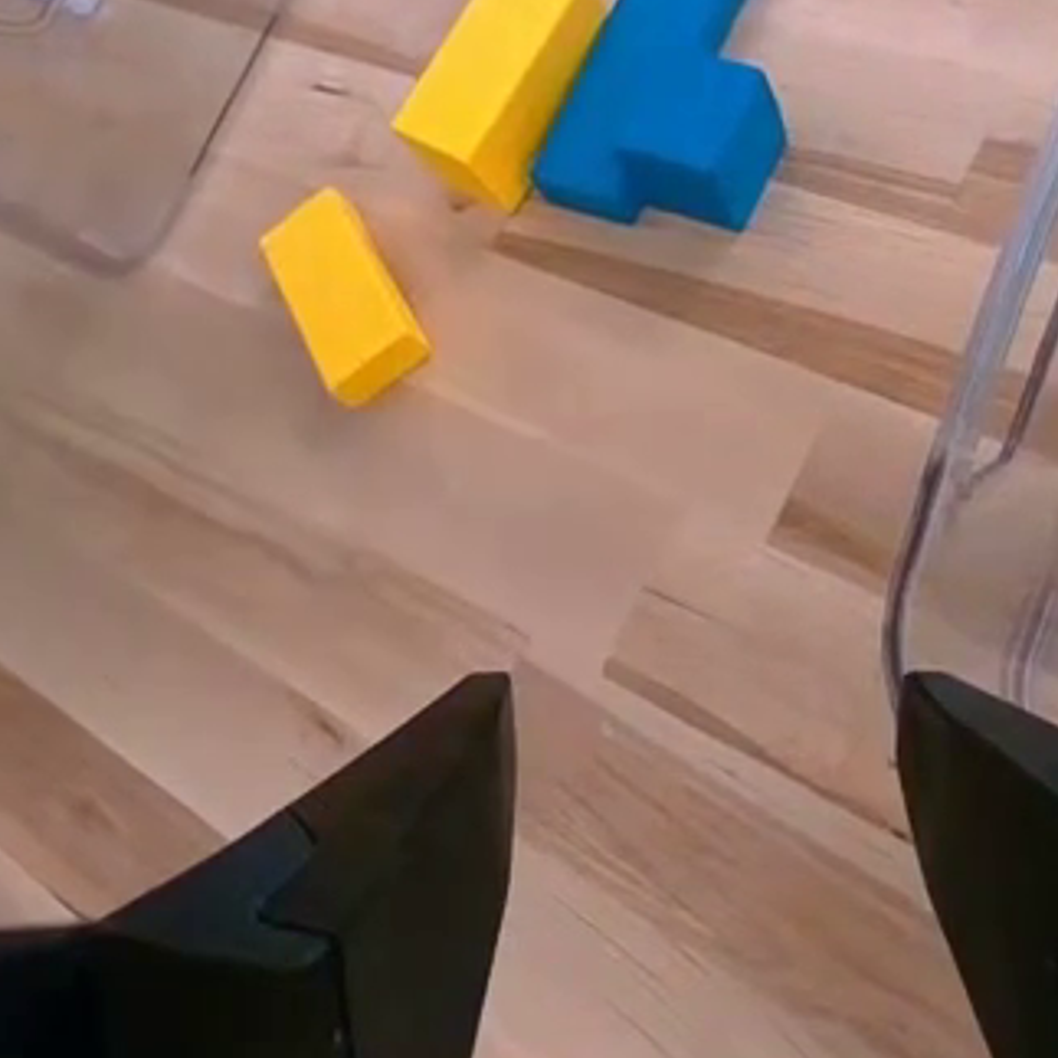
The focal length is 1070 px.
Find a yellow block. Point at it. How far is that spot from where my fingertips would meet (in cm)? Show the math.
Where the fingertips would meet: at (724, 716), depth ≈ 10.9 cm
Yellow block: at (492, 86), depth ≈ 28.2 cm
Forward = object depth − fingertip depth = 28.2 − 10.9 = 17.3 cm
Right of the fingertips ≈ -4.5 cm
Down from the fingertips ≈ -13.8 cm
Straight-line distance = √(forward² + right² + down²) = √(17.3² + (-4.5)² + (-13.8)²) = 22.6 cm
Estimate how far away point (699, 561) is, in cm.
26.1
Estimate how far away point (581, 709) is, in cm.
26.3
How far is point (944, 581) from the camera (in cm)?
24.0
